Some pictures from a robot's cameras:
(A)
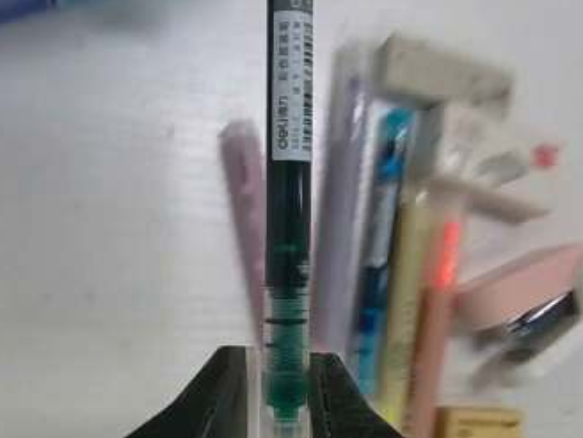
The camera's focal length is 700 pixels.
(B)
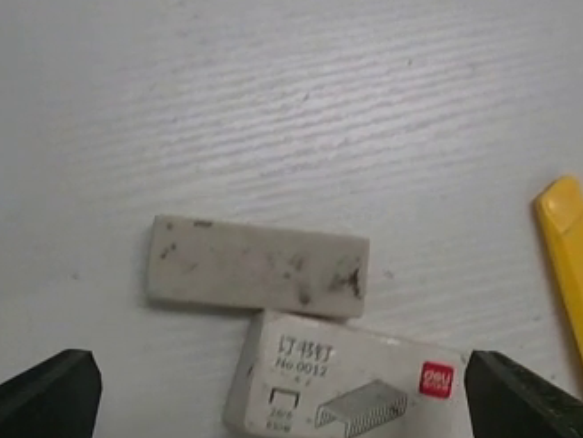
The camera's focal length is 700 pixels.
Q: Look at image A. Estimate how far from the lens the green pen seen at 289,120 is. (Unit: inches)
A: 5.2
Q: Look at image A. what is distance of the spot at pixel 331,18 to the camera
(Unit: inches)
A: 10.5
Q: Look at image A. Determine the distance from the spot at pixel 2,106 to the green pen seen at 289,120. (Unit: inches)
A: 5.3
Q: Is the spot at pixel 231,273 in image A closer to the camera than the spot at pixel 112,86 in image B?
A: No
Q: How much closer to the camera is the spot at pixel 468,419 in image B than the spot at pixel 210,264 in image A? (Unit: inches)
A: 2.2
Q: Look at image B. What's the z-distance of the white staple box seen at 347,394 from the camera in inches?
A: 6.5
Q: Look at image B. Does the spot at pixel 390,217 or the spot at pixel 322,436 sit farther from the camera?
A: spot at pixel 390,217
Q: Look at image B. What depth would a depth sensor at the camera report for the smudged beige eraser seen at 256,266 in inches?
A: 6.8
